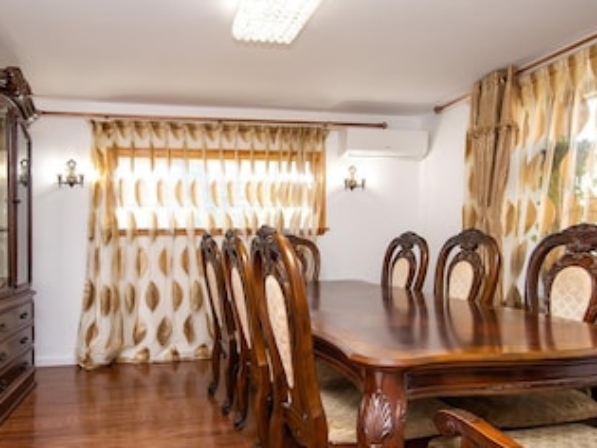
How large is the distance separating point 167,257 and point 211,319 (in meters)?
1.31

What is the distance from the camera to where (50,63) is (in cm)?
397

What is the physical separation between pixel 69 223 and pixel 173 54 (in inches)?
77.5

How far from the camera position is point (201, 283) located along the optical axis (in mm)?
4973

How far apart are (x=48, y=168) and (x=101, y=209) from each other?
1.83 ft

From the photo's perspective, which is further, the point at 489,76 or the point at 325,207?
the point at 325,207

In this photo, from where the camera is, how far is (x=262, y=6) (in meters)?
2.63

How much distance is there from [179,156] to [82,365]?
195 centimetres

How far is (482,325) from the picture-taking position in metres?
1.99

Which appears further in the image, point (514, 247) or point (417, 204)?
point (417, 204)

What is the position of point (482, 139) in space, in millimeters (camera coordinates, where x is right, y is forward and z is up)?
(1430, 4117, 641)

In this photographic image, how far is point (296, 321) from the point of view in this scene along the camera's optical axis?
1.63 metres

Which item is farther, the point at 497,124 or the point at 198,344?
the point at 198,344

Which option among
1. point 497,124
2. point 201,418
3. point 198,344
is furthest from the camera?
point 198,344

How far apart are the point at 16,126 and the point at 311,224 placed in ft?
8.03

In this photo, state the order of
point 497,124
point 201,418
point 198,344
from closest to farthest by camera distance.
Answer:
point 201,418, point 497,124, point 198,344

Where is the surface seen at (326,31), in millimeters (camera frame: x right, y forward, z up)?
(183, 3245, 1106)

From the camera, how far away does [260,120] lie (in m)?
5.17

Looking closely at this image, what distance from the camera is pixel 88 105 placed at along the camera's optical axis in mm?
5018

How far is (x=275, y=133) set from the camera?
5084mm

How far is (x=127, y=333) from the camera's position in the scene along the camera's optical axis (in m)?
4.87

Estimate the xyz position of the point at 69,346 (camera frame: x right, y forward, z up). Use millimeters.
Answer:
(-1937, 4817, -1065)

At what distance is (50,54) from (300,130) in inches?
83.1
